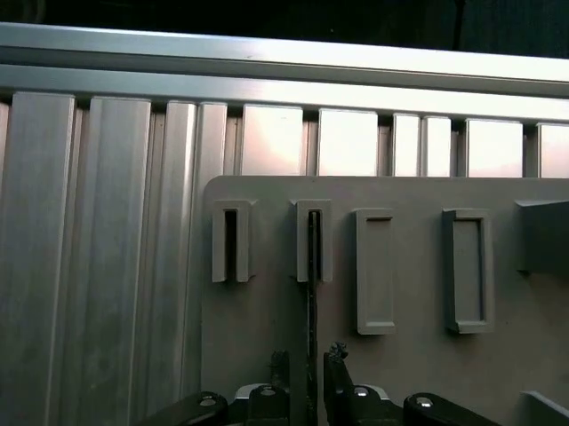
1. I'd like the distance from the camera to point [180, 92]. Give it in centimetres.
Maybe 18.0 centimetres.
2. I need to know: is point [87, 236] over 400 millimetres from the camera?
No.
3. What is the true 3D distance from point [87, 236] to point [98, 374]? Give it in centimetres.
Straight line: 6.8 centimetres.
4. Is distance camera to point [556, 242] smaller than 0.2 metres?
Yes.
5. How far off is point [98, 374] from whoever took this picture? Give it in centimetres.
Roughly 17.0 centimetres from the viewpoint.
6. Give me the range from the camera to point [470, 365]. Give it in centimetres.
I'd say 17.3 centimetres.
